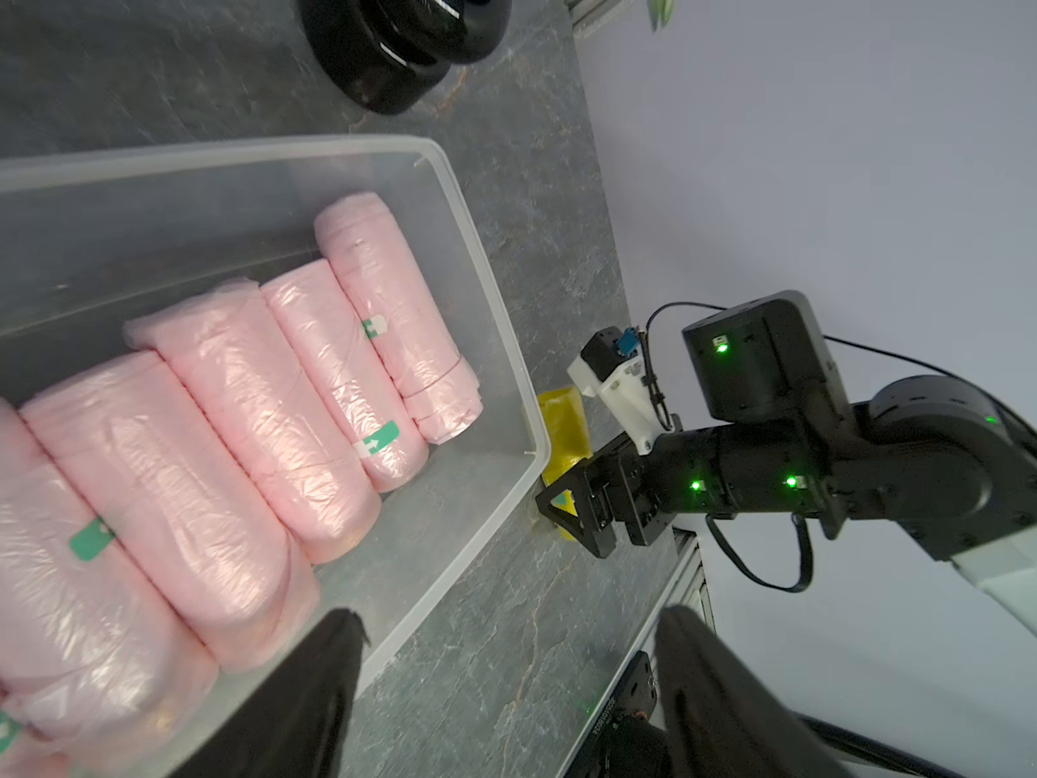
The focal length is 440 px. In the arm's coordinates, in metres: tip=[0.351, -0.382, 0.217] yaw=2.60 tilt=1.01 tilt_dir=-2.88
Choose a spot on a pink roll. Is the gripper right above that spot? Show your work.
Pink roll: at (118, 423)
Going straight down, the gripper lands at: (255, 552)
Error right in the image: about -0.053 m
Error up in the image: about 0.049 m
Image right, in the arm's axes = (cos(yaw), sin(yaw)) = (cos(2.60), sin(2.60)) = (-0.857, 0.516)
Image up, in the arm's axes = (-sin(yaw), cos(yaw)) = (-0.516, -0.857)
Move = error right * image right + error up * image up = -0.053 * (-0.857, 0.516) + 0.049 * (-0.516, -0.857) = (0.020, -0.069) m
Target = tip + move = (0.351, -0.382) + (0.020, -0.069) = (0.371, -0.451) m
Distance to move = sqrt(0.020^2 + (-0.069)^2) = 0.072 m
Lined up (within 0.02 m)? 0.072 >= 0.02, so no
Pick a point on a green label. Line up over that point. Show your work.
Green label: at (96, 536)
Going straight down, the gripper lands at: (255, 552)
Error right in the image: about -0.053 m
Error up in the image: about 0.011 m
Image right, in the arm's axes = (cos(yaw), sin(yaw)) = (cos(2.60), sin(2.60)) = (-0.857, 0.516)
Image up, in the arm's axes = (-sin(yaw), cos(yaw)) = (-0.516, -0.857)
Move = error right * image right + error up * image up = -0.053 * (-0.857, 0.516) + 0.011 * (-0.516, -0.857) = (0.040, -0.037) m
Target = tip + move = (0.351, -0.382) + (0.040, -0.037) = (0.391, -0.419) m
Distance to move = sqrt(0.040^2 + (-0.037)^2) = 0.054 m
Already lined up (within 0.02 m)? 0.054 >= 0.02, so no
